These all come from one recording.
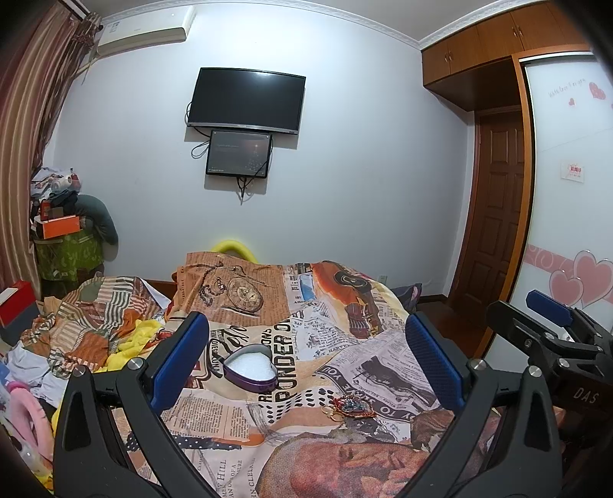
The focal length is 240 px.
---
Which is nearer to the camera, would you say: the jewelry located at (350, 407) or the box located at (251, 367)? jewelry
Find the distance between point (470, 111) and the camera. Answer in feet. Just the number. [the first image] 5.5
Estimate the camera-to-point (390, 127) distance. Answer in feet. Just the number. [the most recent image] 5.3
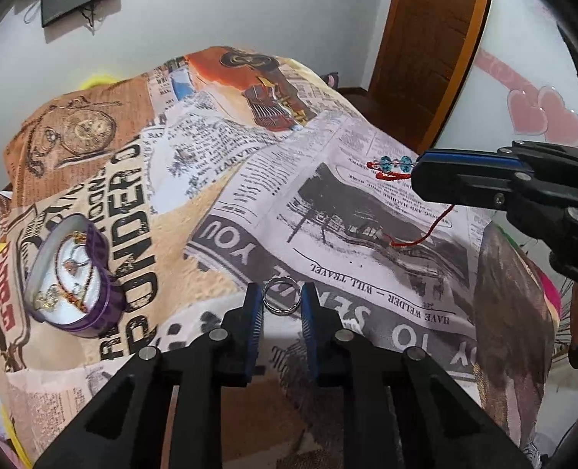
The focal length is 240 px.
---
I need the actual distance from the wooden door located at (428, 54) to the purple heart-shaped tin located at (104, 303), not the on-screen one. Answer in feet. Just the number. 6.7
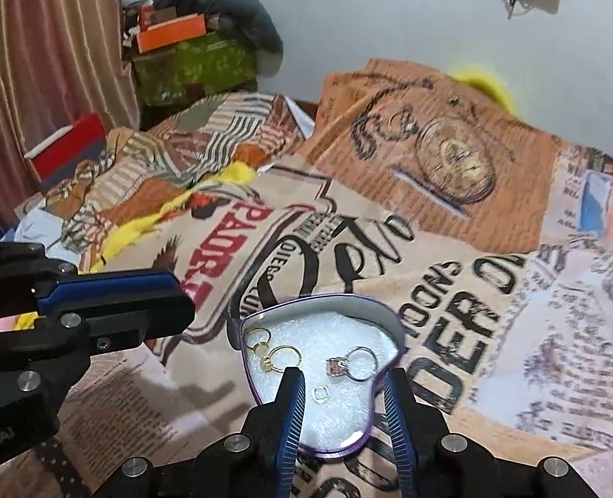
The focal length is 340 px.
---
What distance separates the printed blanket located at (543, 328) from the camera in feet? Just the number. 0.7
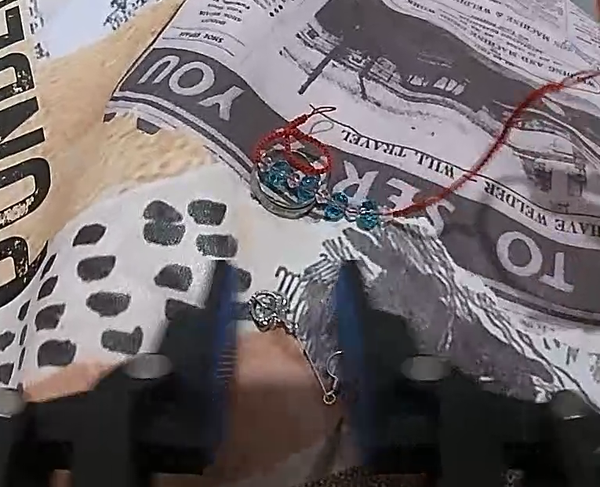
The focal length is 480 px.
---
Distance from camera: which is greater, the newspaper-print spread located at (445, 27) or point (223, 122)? newspaper-print spread located at (445, 27)
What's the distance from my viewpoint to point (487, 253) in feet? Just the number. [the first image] 5.3
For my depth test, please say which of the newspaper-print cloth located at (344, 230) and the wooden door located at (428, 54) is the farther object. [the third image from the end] wooden door
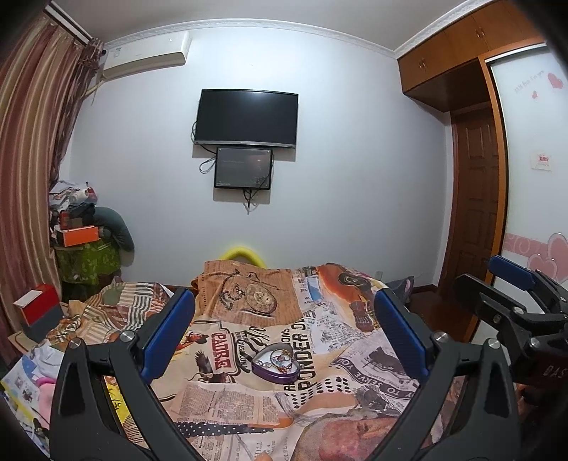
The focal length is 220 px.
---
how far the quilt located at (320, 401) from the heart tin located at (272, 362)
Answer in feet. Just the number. 0.5
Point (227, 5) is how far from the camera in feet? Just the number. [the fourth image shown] 0.6
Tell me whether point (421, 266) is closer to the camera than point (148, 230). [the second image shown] yes
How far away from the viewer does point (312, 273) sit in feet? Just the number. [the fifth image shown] 3.4
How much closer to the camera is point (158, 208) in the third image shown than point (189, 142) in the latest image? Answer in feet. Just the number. 2.6
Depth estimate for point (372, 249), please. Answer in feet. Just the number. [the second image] 0.5
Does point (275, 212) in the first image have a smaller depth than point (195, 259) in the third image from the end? no
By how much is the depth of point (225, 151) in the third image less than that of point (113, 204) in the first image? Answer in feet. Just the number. 1.4
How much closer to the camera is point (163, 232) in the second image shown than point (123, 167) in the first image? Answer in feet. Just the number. 3.4
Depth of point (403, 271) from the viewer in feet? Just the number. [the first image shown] 6.5
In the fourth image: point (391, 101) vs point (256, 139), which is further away point (391, 101)
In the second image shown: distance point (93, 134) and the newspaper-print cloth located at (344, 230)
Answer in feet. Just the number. 1.6
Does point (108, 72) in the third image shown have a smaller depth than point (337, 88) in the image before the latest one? no
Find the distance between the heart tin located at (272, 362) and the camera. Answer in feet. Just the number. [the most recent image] 1.3
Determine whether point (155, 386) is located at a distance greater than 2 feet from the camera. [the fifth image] no
